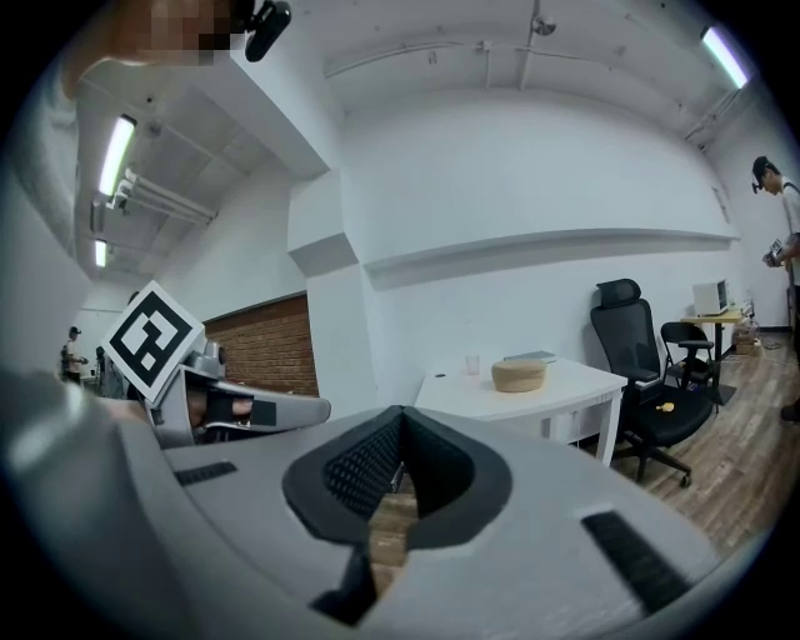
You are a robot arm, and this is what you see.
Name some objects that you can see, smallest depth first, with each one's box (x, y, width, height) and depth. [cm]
1. woven basket: [491, 360, 55, 32], 63.7 cm
2. clear glass cup: [465, 355, 15, 20], 96.1 cm

